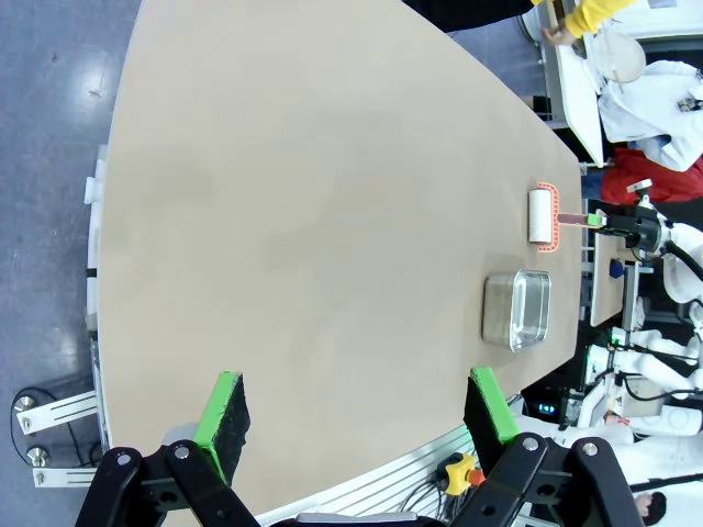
I'd like the distance from the camera to the spot at column 618, row 391. Answer in mm.
2308 mm from the camera.
Is it the case that the spot at column 465, row 213 lies farther from the camera than the spot at column 570, row 131? Write 1 for yes and 0 for no.
0
Measure the spot at column 417, row 383 to the spot at column 618, row 391, straight line. Answer in mm.
Close to 2689 mm.
Q: distance between the spot at column 589, row 273 and the spot at column 458, row 186 in mm?
Around 1704 mm, point to point.
Guess how far the spot at column 434, row 280 is from the lens. Answer in mm.
Approximately 502 mm.
Is the spot at column 417, row 383 at less than 200 mm from the camera? Write 1 for yes and 0 for no.
0
How far away from the viewer does the spot at column 458, row 186 sit in mm?
About 538 mm from the camera.
Tell me the distance between the spot at column 465, row 213 and the spot at column 434, row 280. Answer in mm.
Roughly 122 mm in a straight line.
